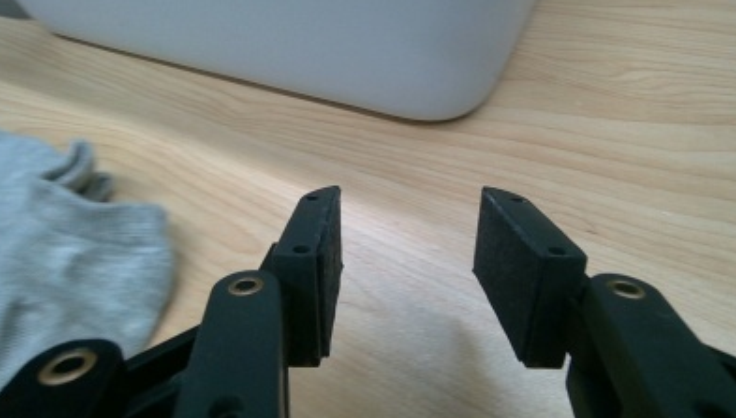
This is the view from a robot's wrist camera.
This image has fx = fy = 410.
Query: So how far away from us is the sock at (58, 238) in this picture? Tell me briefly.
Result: Roughly 14.4 cm from the viewpoint.
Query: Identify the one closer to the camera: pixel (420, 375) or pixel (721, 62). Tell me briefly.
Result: Closer: pixel (420, 375)
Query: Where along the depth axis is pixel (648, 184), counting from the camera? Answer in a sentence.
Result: The camera is 14.5 cm from pixel (648, 184).
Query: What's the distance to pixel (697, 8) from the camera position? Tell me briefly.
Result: 21.7 cm.
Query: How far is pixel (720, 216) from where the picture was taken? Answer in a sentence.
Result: It's about 13.5 cm away.
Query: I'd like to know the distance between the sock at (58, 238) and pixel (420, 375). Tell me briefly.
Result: Roughly 13.2 cm.
